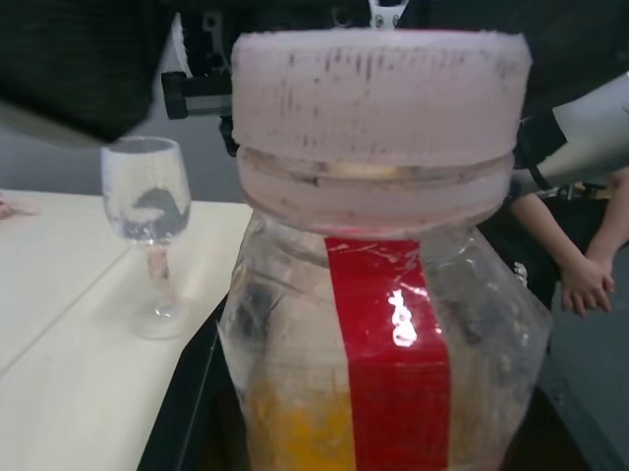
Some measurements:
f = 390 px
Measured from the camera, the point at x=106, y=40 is 7 cm away.
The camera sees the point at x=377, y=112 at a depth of 6 cm.
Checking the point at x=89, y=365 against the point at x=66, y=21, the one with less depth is the point at x=66, y=21.
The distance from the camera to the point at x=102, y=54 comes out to 7 cm.
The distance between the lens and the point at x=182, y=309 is 38 cm.
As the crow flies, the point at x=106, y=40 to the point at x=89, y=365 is 33 cm.
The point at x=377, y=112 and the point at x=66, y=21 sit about 5 cm from each other.
